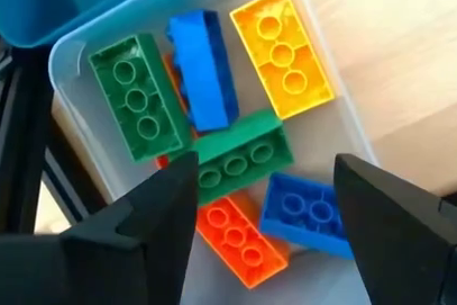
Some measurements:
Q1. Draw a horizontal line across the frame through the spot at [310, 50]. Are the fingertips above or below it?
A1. Below.

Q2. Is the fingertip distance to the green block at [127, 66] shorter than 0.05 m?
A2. No.

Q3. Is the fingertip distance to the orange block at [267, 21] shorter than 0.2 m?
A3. Yes.

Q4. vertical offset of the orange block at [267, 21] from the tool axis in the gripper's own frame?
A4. Up 0.032 m.

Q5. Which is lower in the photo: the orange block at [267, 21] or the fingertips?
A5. The fingertips.

